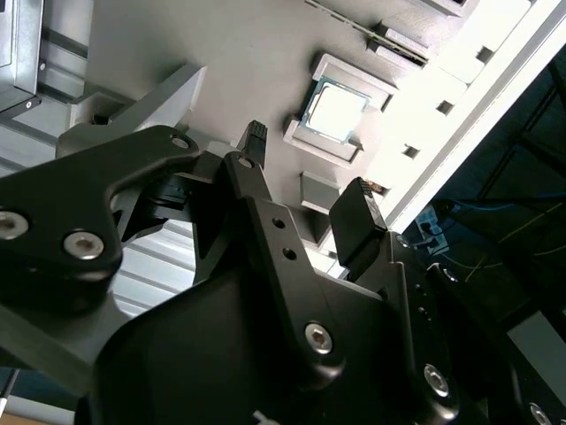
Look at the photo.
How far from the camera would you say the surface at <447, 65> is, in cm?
23.8 cm
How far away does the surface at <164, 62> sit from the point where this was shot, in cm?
23.6 cm
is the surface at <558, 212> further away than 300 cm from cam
No
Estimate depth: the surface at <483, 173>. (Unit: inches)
45.9 in
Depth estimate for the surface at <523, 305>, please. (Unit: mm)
1517 mm
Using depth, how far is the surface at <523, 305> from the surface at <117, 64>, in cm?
181.2 cm
